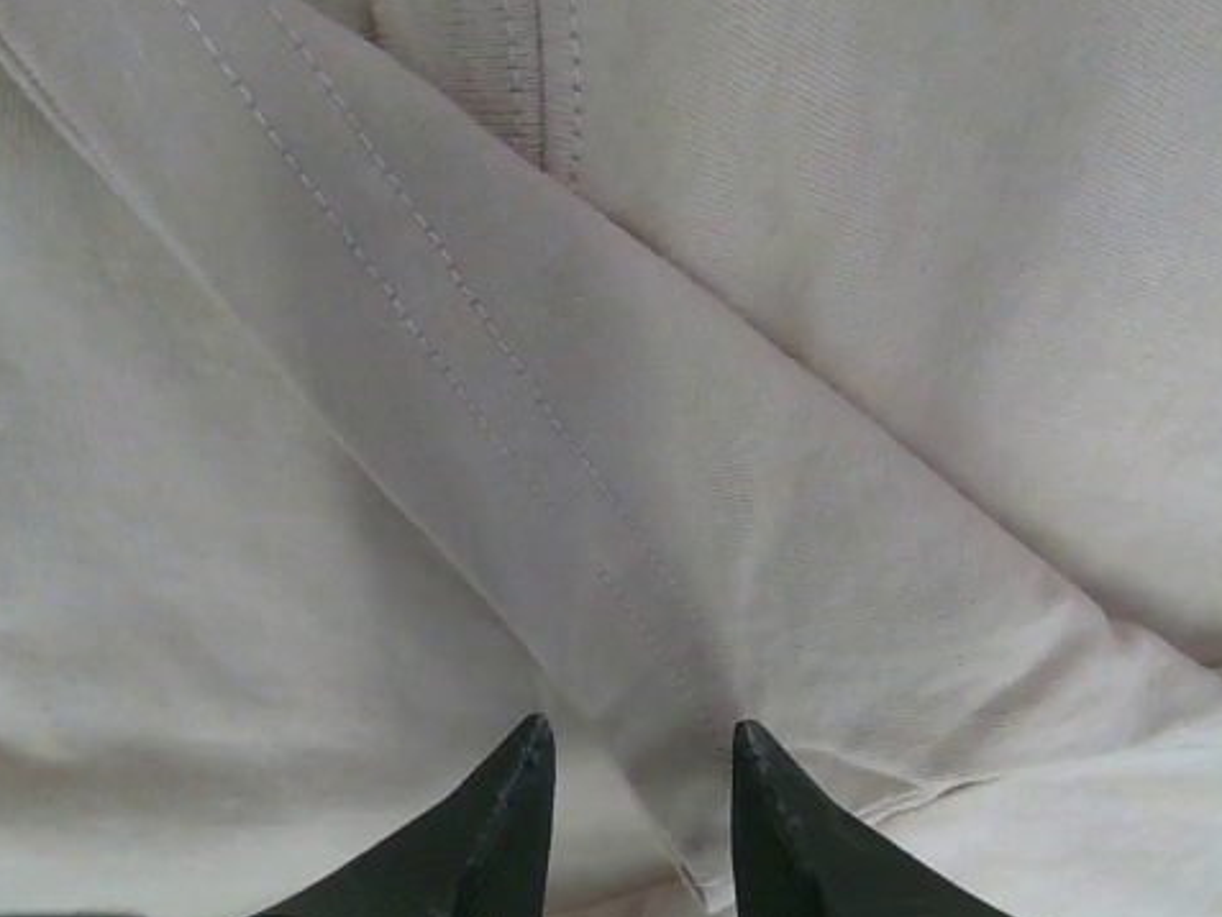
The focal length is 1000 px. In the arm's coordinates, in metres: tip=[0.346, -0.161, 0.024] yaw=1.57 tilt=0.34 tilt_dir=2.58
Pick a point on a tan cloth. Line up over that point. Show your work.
Tan cloth: at (318, 449)
Spot straight below the gripper: (634, 727)
Offset right in the image ≈ -0.039 m
Offset up in the image ≈ 0.047 m
Image right, in the arm's axes = (cos(yaw), sin(yaw)) = (cos(1.57), sin(1.57)) = (0.001, 1.000)
Image up, in the arm's axes = (-sin(yaw), cos(yaw)) = (-1.000, 0.001)
Move = offset right × image right + offset up × image up = -0.039 × (0.001, 1.000) + 0.047 × (-1.000, 0.001) = (-0.047, -0.039) m
Goal = tip + move = (0.346, -0.161) + (-0.047, -0.039) = (0.299, -0.200) m
Distance to move = √((-0.047)² + (-0.039)²) = 0.061 m
Lined up before moving (within 0.02 m)? 0.061 ≥ 0.02, so no
